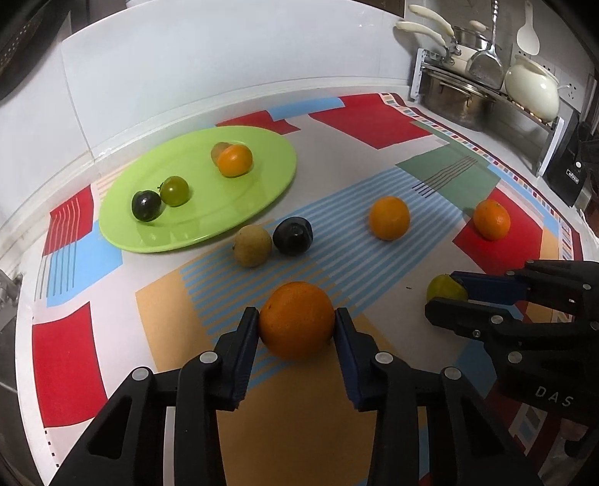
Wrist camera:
Measured from the camera, pixel (172, 412) is 0.092 metres away.
The distance of pixel (402, 115) from pixel (201, 171) is about 0.403 metres.
As for pixel (314, 78) and pixel (144, 148), the farther away is pixel (314, 78).
Comparing pixel (201, 171) and pixel (402, 115), the more distant object is pixel (402, 115).
A string stretched from pixel (451, 270) to pixel (172, 412) would measure 0.213 metres.
